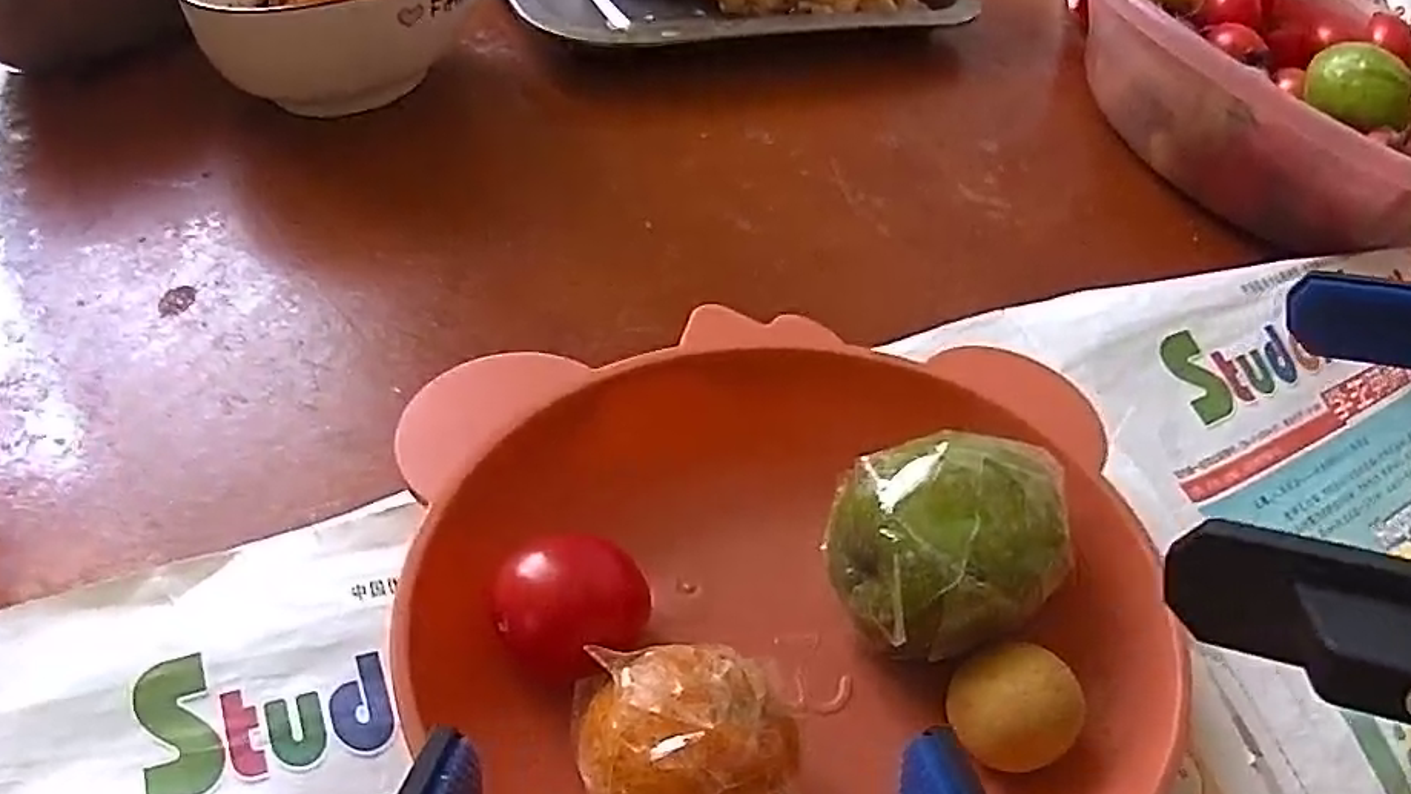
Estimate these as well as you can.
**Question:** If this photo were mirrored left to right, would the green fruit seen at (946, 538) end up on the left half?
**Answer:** yes

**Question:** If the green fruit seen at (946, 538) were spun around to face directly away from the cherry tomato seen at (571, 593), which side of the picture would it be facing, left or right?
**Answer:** right

